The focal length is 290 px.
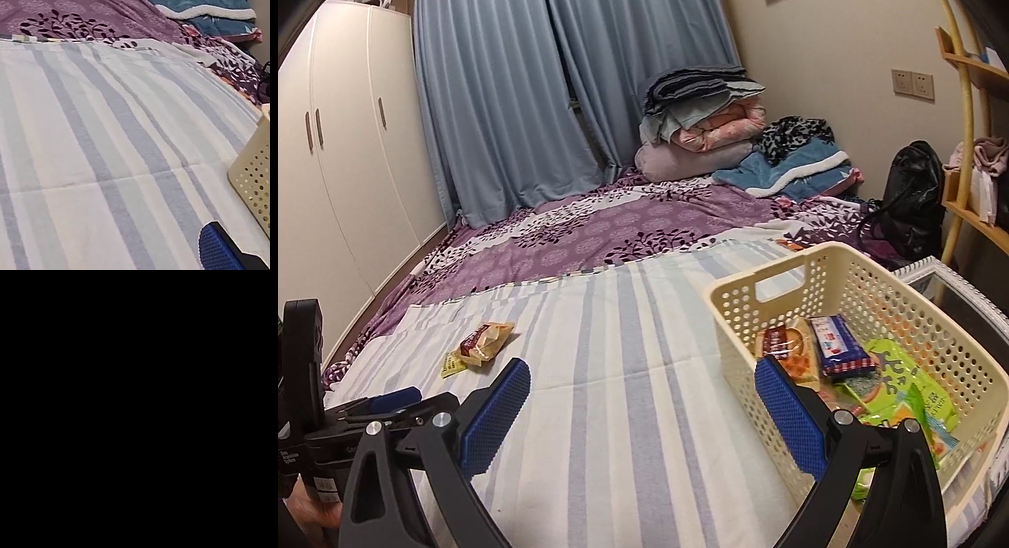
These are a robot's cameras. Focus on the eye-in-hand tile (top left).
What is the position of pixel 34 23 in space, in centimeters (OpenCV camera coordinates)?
(-23.5, -27.5, 64.7)

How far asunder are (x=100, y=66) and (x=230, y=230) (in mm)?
328

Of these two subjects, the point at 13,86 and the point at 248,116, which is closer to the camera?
the point at 13,86

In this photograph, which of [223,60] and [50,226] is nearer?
[50,226]

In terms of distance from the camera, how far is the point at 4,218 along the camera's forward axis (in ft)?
0.711

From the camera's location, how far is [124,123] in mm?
369

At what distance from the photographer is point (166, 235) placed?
0.267 m

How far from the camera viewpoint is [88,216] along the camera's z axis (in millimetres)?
250

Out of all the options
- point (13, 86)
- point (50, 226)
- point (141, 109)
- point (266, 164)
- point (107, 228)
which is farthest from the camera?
point (141, 109)

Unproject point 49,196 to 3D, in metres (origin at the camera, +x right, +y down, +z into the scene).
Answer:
(-0.076, 0.056, 0.249)

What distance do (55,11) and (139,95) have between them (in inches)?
18.13

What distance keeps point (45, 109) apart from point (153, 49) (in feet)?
1.566

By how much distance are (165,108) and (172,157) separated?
0.105 metres

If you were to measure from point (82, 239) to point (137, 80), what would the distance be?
0.302 meters

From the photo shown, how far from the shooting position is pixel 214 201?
1.064 feet

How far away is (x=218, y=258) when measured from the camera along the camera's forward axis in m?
0.098

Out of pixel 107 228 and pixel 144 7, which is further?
pixel 144 7

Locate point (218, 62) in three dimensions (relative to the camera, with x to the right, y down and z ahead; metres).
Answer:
(0.264, -0.223, 0.867)

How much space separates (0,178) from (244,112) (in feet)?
1.458

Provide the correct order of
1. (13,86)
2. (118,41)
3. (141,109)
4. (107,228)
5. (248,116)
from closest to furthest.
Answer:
(107,228)
(13,86)
(141,109)
(248,116)
(118,41)

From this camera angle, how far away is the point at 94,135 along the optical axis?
1.089 feet

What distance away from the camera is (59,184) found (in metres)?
0.264

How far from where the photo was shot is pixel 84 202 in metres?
0.260
